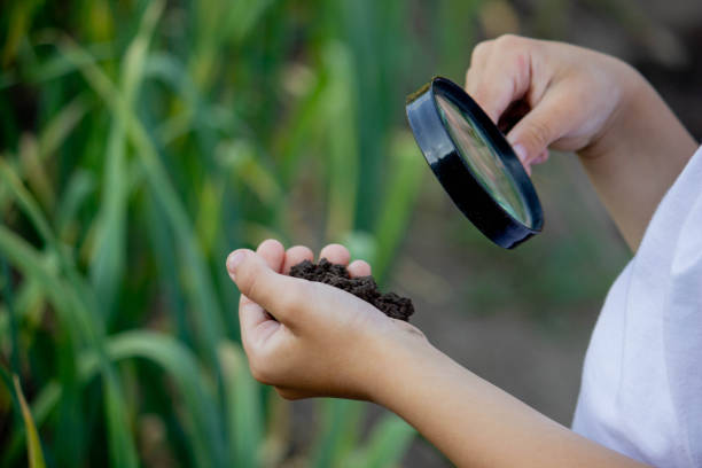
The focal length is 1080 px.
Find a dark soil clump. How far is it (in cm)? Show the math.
Position in the image: (355, 287)
Edge pixels: (297, 264), (413, 312)
Span in the image = √((413 - 297)² + (312 - 264)²) = 126 px
True span ≈ 5.8 cm
Distance = focal length · true span / span in the image = 1080 · 5.8 / 126 = 49.7 cm
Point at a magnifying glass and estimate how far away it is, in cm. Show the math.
Position in the image: (475, 162)
Edge pixels: (422, 86), (525, 240)
Span in the image = √((525 - 422)² + (240 - 86)²) = 185 px
True span ≈ 8.3 cm
Distance = focal length · true span / span in the image = 1080 · 8.3 / 185 = 48.5 cm
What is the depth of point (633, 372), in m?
0.461
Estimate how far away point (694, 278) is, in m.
0.427
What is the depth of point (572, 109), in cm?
53.3
